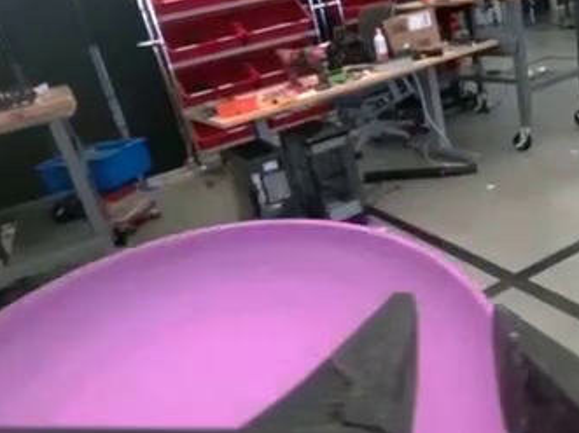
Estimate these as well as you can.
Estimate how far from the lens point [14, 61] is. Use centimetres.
About 419.3 centimetres.
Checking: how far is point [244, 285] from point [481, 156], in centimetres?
324.1 centimetres
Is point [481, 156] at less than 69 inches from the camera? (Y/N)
N
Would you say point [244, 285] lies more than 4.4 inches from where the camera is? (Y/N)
Y
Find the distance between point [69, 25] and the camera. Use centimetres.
Approximately 425.2 centimetres.
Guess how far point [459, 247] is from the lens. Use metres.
Maybe 2.343 metres.
